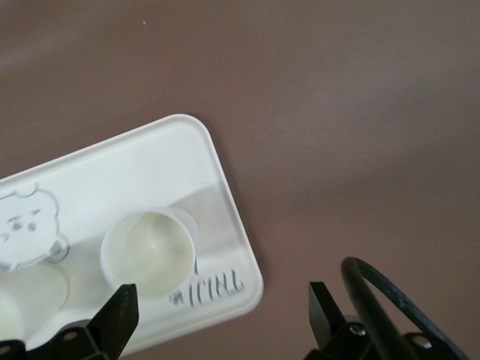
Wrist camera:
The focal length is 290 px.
To grasp the cup at (x=148, y=252), what opening width is needed? No need to be exact.
0.09 m
Distance of the tray at (x=113, y=173) from the lens? No need to be exact.
0.30 m
How far does the cup at (x=148, y=252) lie from the point of view of this shot? No need to be exact.
0.31 m
